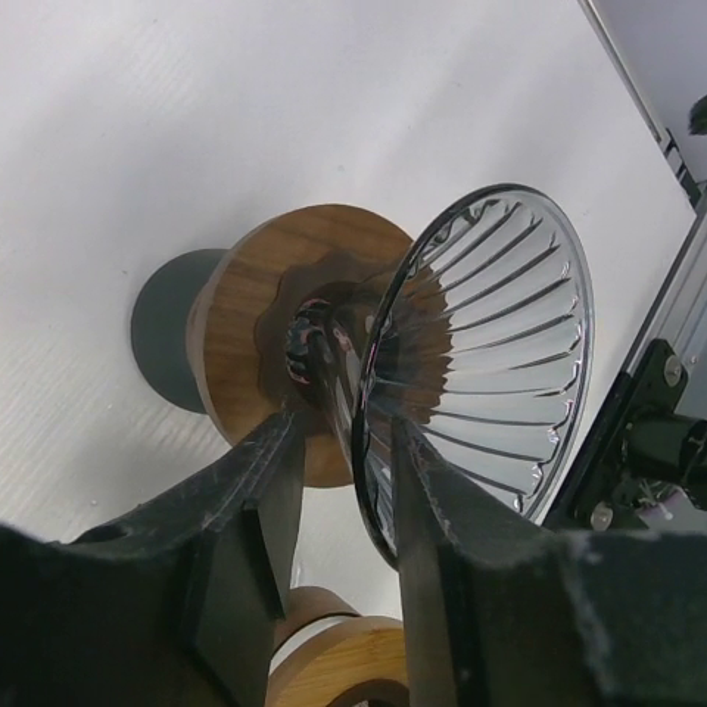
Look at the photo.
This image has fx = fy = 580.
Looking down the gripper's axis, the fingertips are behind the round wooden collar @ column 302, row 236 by 7.0 centimeters.
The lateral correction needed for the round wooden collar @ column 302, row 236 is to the left.
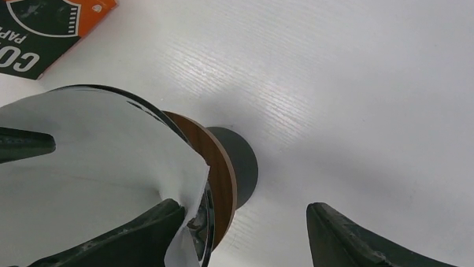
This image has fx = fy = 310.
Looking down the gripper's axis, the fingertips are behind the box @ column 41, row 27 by 20.7 centimeters.
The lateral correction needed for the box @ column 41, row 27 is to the left.
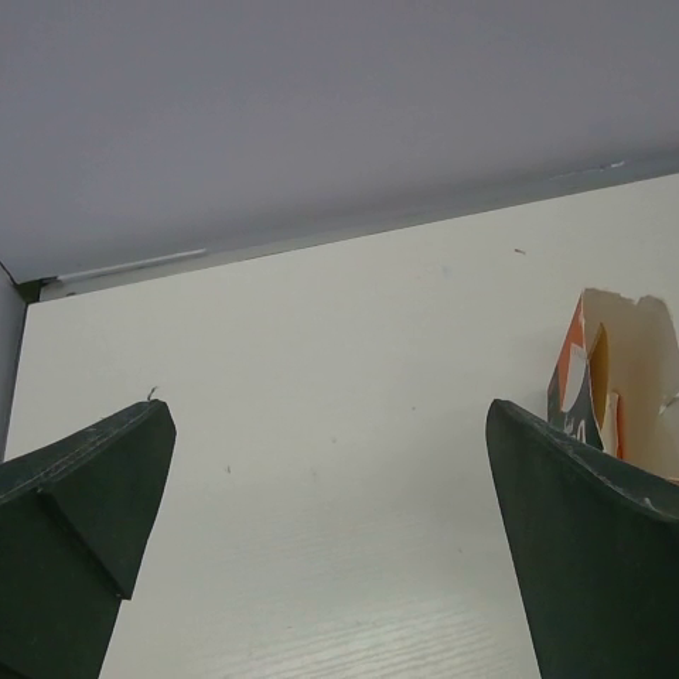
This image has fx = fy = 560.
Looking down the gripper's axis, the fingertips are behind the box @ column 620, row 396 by 12.2 centimeters.
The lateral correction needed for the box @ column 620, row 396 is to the right.
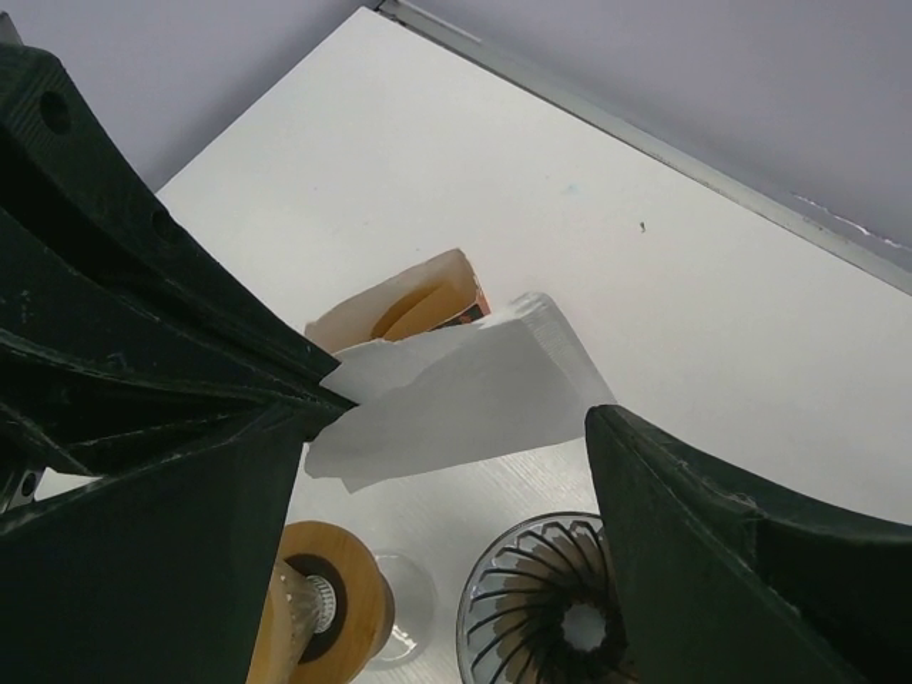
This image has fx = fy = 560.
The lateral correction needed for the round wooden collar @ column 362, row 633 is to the left.
